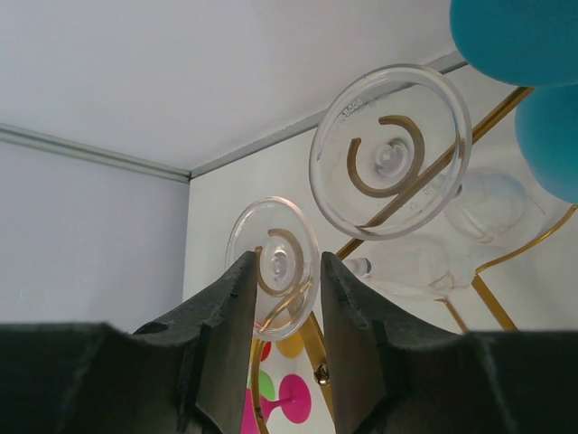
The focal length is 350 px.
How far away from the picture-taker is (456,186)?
4.65 inches

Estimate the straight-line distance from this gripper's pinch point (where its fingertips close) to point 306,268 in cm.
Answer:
1.7

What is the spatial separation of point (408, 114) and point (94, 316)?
2.878ft

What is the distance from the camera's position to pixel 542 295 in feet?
1.210

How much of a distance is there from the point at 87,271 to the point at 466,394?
3.019 ft

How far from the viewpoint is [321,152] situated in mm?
157

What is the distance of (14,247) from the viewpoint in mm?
716

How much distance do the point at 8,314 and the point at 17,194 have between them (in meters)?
0.242

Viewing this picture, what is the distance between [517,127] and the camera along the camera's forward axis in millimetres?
194

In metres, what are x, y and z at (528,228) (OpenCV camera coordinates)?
(0.262, 0.013, 0.387)

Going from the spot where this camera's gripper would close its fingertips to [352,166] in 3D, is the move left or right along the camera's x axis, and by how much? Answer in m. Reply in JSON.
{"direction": "right", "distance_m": 0.028}

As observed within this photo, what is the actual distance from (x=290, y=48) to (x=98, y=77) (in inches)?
12.03

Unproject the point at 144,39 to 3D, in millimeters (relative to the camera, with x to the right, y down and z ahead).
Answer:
(-194, -235, 462)

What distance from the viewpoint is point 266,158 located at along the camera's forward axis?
0.734 meters

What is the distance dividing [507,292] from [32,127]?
0.871 metres

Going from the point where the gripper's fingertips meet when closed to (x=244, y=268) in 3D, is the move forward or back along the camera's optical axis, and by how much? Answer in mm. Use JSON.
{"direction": "back", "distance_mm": 32}

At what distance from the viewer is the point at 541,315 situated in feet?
1.204

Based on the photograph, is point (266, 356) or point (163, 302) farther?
point (163, 302)

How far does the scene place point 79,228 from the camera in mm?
804

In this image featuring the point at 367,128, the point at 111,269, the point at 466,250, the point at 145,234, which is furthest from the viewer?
the point at 145,234

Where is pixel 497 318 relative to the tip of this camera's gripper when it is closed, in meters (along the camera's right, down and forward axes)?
(0.232, 0.097, 0.243)

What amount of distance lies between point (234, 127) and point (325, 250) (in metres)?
0.320

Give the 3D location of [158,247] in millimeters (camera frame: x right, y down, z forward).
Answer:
(-353, 80, 932)

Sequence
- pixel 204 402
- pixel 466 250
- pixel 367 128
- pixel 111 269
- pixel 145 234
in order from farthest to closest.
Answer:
pixel 145 234
pixel 111 269
pixel 466 250
pixel 367 128
pixel 204 402

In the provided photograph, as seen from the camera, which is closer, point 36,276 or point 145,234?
point 36,276

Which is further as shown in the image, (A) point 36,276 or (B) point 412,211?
(A) point 36,276

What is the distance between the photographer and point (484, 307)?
1.331 feet
